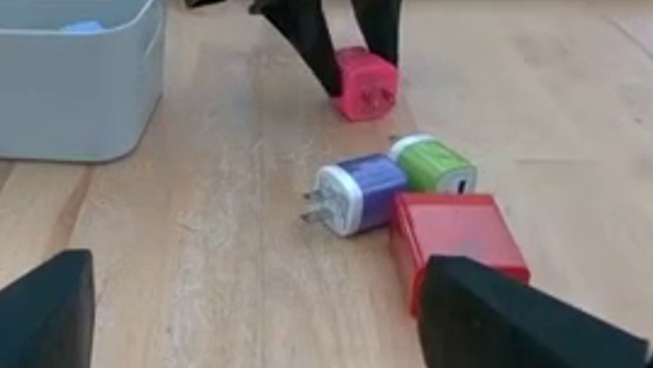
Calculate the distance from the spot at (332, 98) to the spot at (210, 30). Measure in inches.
The spot at (332, 98) and the spot at (210, 30) sit about 7.4 inches from each other.
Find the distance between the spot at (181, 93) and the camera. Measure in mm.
The spot at (181, 93) appears at a camera distance of 540 millimeters.
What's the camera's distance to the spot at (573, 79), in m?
Relative to the camera, the spot at (573, 79) sits at a depth of 0.594 meters.
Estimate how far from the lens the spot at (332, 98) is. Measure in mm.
The range from the camera to the spot at (332, 98) is 516 millimeters.
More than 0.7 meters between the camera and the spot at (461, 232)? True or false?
False
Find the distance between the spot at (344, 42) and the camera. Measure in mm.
In camera coordinates, the spot at (344, 42) has a depth of 635 millimeters.
